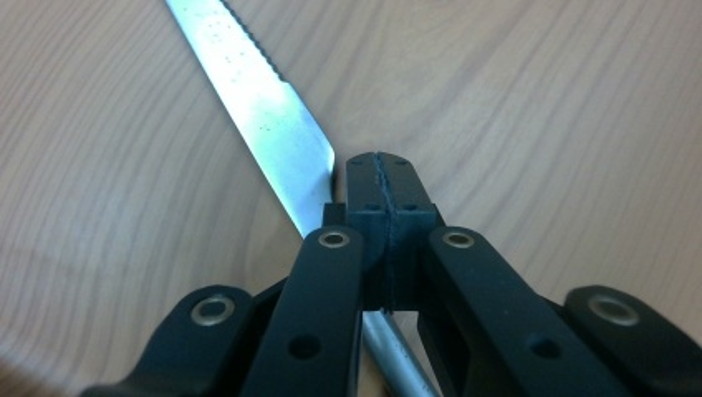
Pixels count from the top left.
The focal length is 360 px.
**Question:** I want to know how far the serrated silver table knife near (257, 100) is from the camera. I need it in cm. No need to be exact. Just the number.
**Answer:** 11

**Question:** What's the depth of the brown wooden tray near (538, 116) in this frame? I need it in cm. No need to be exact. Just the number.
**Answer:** 12

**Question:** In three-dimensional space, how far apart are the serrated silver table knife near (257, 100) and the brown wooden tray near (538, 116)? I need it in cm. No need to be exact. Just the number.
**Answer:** 9

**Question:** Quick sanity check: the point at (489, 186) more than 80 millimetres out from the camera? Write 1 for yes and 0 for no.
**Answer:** 1

